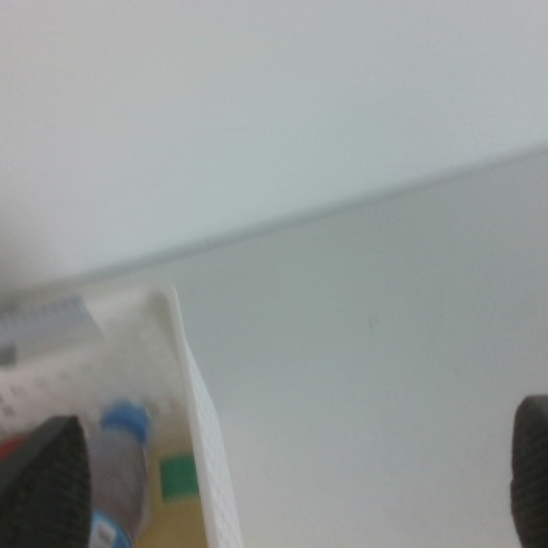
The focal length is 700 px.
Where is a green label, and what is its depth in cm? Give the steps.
Location: (178, 479)
Opposite edges: (175, 456), (181, 499)
Apparent span = sqrt((181 - 175)**2 + (499 - 456)**2) = 43 px
Actual span ~ 2.9 cm
Distance from the camera = focal length * actual span / apparent span = 700 * 2.9 / 43 = 47.2 cm
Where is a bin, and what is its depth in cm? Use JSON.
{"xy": [196, 405], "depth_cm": 34.2}
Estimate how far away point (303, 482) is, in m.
0.459
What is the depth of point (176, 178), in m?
0.536
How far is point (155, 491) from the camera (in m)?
0.458
